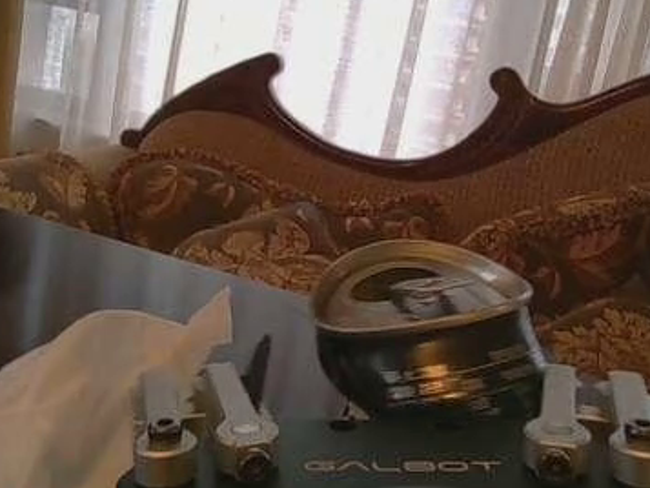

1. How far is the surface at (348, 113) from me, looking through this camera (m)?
2.27 metres
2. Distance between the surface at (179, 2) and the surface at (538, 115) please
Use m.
1.33 metres
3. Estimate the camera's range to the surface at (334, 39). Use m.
2.23 metres
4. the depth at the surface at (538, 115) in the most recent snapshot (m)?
1.55 metres
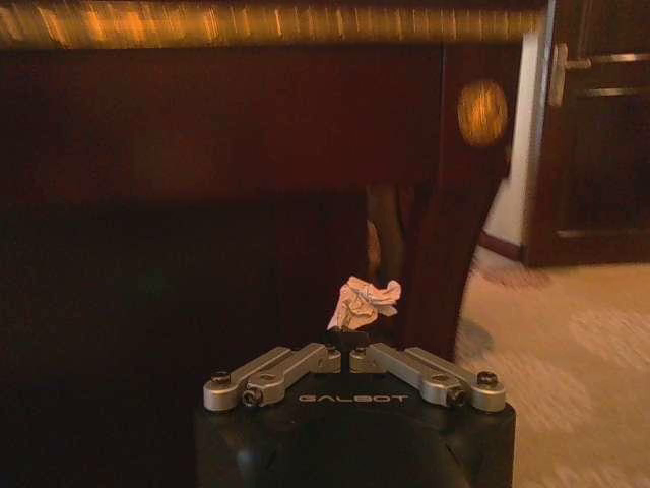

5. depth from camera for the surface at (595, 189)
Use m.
1.75 metres
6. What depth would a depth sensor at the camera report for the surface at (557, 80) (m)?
1.63 metres
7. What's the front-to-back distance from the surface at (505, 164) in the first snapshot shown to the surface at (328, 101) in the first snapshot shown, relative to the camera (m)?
0.70 metres
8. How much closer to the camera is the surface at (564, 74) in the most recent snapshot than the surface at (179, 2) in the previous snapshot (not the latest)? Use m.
0.70 metres
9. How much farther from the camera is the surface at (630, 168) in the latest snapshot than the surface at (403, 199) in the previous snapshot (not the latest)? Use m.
0.23 metres
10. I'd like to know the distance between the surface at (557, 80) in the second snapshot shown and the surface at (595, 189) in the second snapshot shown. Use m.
0.51 metres
